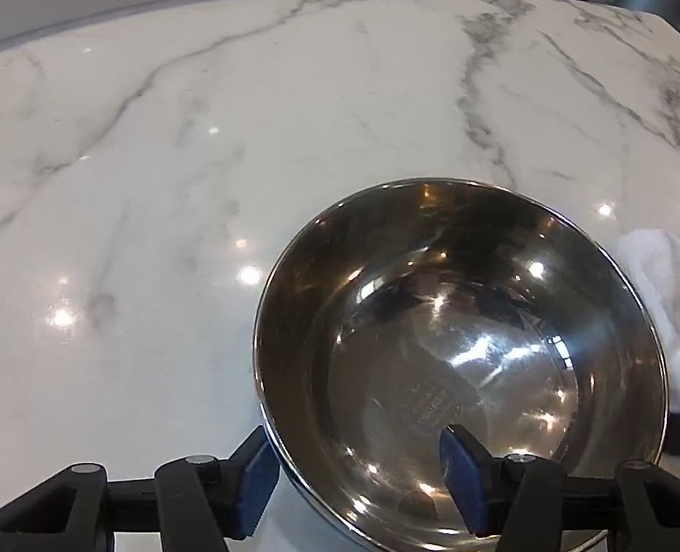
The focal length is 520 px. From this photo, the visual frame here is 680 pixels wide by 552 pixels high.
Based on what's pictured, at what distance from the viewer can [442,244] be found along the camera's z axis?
169 mm

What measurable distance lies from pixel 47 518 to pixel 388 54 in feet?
1.144

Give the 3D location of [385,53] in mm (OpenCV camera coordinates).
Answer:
(31, -159, 349)

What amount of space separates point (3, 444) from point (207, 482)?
13.5cm

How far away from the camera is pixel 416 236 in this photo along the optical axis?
0.548 feet

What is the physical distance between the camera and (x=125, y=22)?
0.356 meters

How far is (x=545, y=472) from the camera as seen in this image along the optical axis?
0.094 m

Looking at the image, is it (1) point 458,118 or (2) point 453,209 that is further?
(1) point 458,118

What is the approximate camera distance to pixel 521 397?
165mm

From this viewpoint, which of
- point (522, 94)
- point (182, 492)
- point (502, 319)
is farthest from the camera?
point (522, 94)

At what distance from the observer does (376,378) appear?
0.162 meters

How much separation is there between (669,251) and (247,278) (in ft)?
0.571

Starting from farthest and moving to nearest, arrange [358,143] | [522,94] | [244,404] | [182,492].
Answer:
[522,94]
[358,143]
[244,404]
[182,492]

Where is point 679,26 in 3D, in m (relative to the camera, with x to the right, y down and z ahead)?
(1.272, -0.985, 1.520)

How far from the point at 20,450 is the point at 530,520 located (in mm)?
192

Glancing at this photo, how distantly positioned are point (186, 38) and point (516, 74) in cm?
24.3

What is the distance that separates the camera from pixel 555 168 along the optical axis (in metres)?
0.297

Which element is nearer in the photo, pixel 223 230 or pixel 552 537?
pixel 552 537

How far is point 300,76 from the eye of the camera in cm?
32.2

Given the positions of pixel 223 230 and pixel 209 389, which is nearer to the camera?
pixel 209 389

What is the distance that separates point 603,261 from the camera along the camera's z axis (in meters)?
0.159

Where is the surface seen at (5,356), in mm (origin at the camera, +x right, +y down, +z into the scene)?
(-149, 33, 196)

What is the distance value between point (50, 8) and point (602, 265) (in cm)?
137.1
